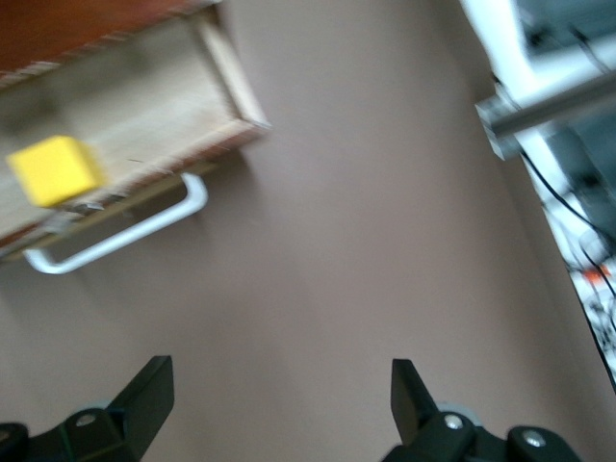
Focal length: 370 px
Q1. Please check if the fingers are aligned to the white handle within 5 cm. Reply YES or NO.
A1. NO

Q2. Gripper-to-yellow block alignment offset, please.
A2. left: 21.3 cm and up: 9.6 cm

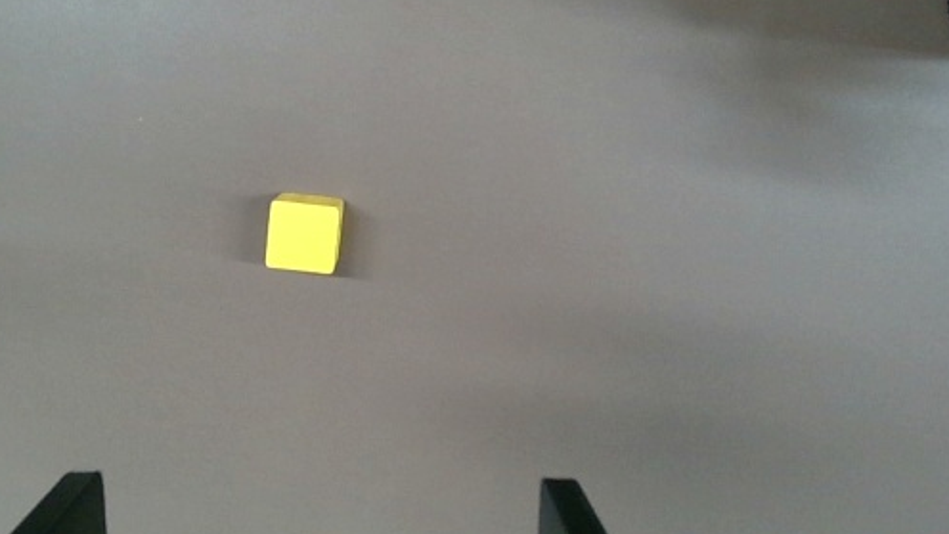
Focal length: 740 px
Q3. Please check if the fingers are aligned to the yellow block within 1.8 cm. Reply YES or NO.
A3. NO

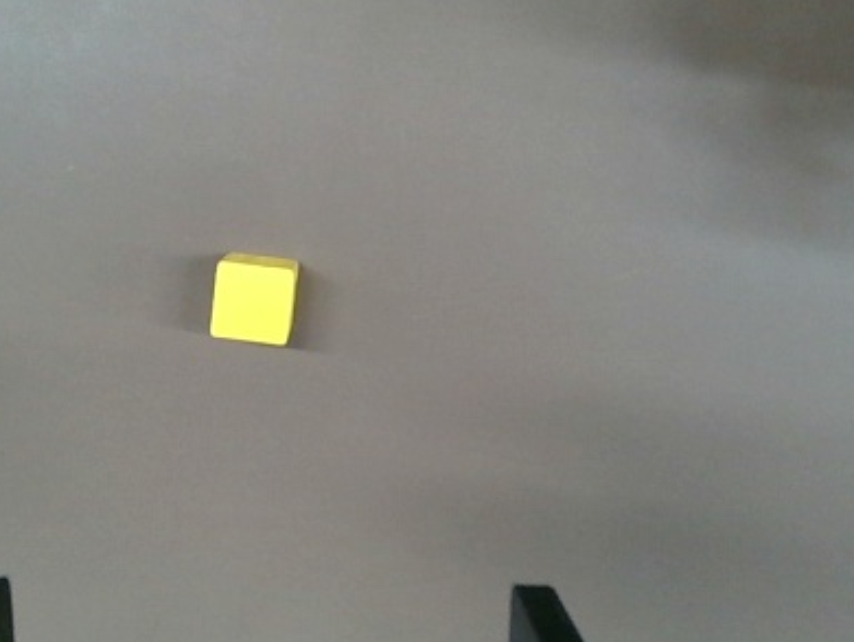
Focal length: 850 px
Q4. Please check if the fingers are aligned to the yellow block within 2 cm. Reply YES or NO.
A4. NO

